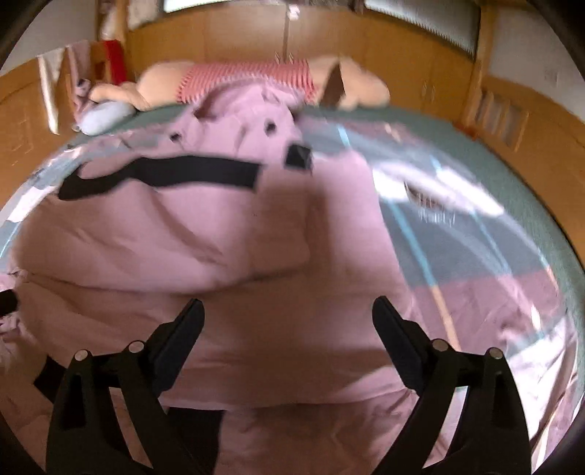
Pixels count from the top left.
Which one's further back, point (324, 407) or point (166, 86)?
point (166, 86)

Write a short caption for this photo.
Pink garment spread on a bed

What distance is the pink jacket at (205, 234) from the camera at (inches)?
7

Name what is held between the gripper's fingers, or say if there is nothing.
Nothing

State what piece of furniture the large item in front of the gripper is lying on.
A bed

